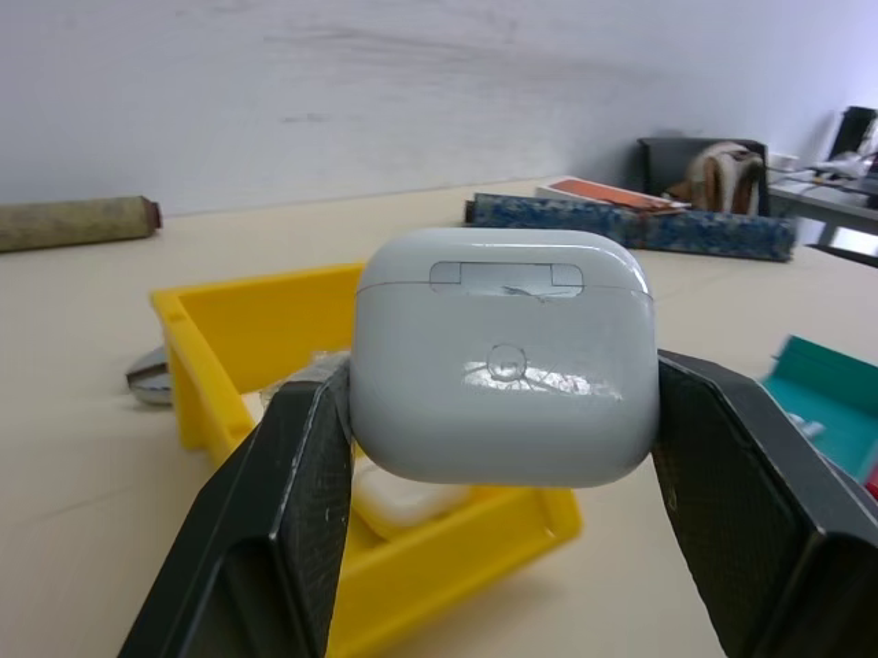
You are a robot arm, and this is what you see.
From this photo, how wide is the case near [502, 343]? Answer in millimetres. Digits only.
52
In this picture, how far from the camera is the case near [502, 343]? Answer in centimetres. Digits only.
9
